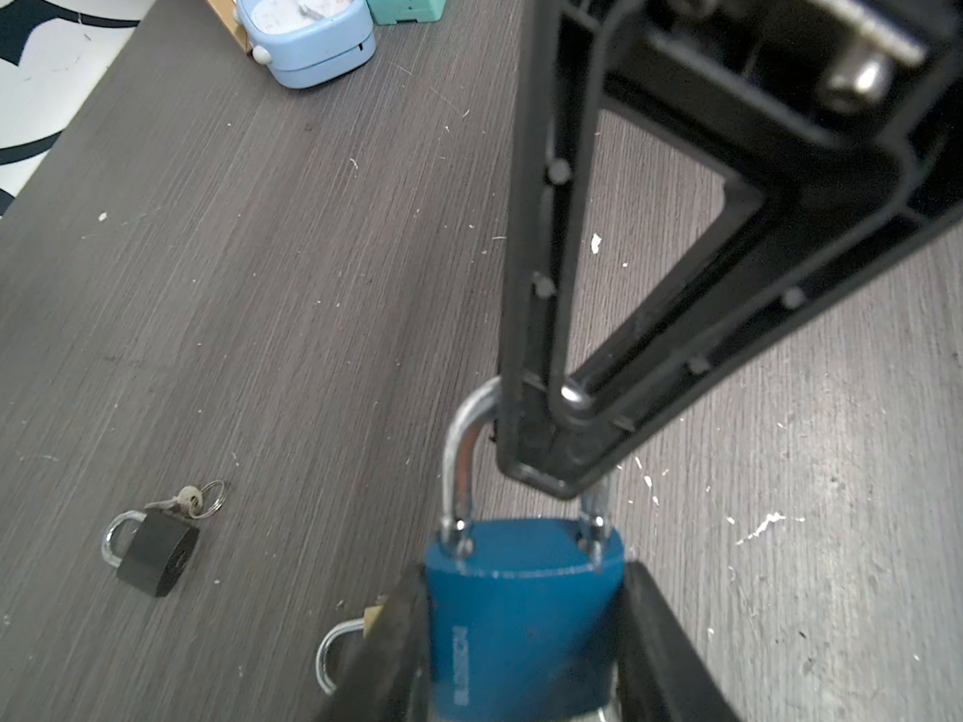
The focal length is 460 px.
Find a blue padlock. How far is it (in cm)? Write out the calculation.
Pixel: (524, 578)
Edges: (430, 545), (624, 565)
Apparent span = sqrt((624 - 430)^2 + (565 - 545)^2) = 195 px
Physical span: about 3.7 cm
Depth = focal length * physical span / apparent span = 460 * 3.7 / 195 = 8.7 cm
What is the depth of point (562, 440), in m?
0.07
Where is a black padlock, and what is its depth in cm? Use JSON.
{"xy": [151, 564], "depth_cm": 23.5}
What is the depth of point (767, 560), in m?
0.20
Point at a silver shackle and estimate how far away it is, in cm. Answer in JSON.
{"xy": [474, 413], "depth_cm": 8.0}
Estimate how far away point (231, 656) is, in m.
0.22
